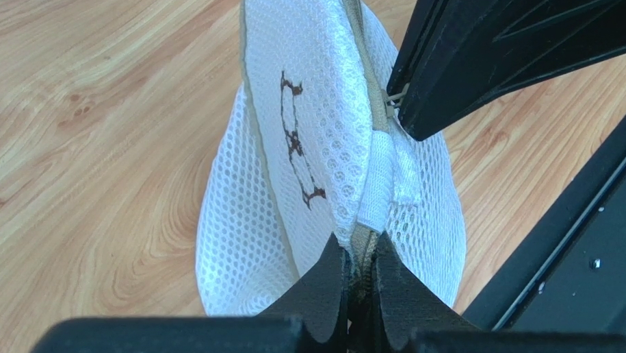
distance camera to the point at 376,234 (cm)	11.7
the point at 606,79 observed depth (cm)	31.1
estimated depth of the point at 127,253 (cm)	28.6
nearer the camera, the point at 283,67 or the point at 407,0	point at 283,67
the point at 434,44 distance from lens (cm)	10.8
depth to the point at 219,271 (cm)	23.3
